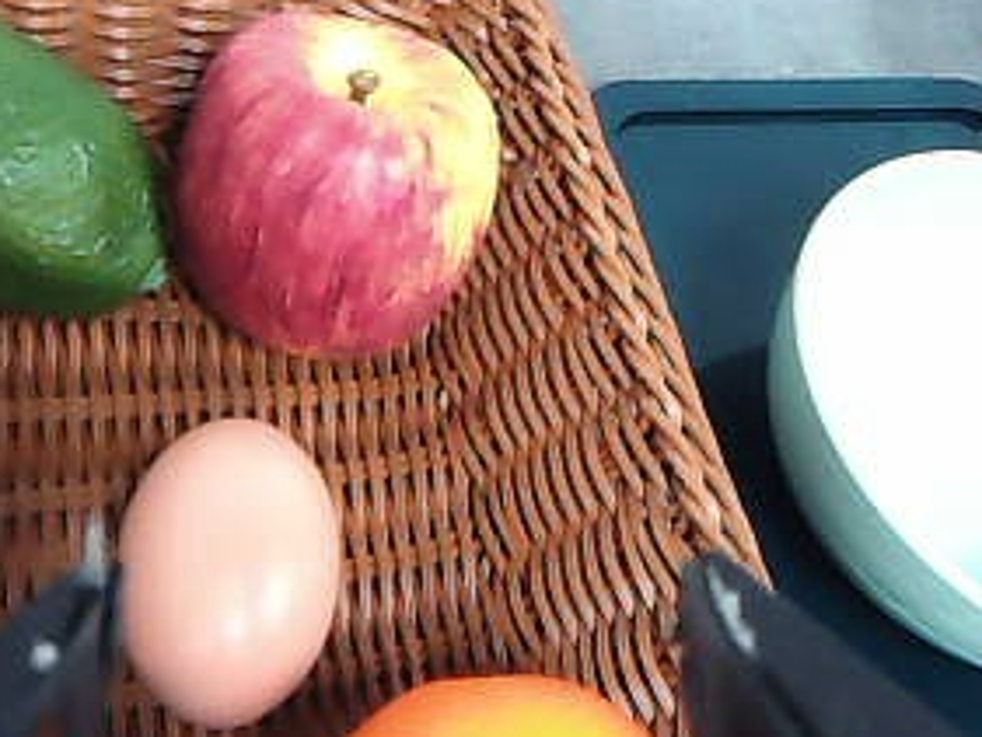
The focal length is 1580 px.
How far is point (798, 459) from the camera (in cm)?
36.8
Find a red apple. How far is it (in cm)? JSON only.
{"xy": [340, 155], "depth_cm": 32.5}
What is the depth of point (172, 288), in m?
0.376
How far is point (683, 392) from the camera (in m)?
0.340
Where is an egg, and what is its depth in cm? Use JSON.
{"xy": [228, 543], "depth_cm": 30.2}
